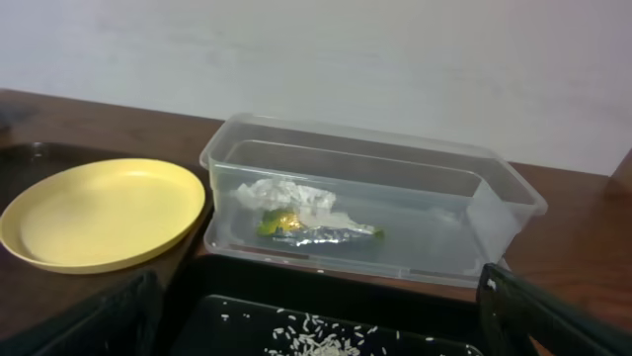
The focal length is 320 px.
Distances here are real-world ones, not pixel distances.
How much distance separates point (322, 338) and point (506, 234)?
0.697 ft

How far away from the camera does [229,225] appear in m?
0.33

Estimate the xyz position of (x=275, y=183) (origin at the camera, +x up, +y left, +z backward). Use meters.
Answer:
(-0.006, 0.035, -0.297)

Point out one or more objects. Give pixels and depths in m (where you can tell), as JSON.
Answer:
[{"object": "tissue", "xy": [287, 194], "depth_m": 0.304}, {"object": "clear tub", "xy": [494, 212]}]

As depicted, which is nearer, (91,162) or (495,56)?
(91,162)

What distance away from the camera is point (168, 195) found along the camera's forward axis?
387 millimetres

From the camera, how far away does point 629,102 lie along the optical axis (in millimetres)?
543

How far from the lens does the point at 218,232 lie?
33.6 centimetres

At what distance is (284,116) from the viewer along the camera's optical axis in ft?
1.98

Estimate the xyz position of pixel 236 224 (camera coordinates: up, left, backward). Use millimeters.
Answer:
(-50, 80, -334)

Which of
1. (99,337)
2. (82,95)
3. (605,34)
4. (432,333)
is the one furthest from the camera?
(82,95)

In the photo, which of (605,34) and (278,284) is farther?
(605,34)

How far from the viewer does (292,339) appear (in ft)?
0.83

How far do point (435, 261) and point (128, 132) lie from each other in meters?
0.51

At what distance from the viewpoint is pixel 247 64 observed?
1.842 ft

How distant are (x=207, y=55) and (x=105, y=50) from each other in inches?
7.42

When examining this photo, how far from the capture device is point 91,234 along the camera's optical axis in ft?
1.04

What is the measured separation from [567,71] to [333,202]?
0.50 m
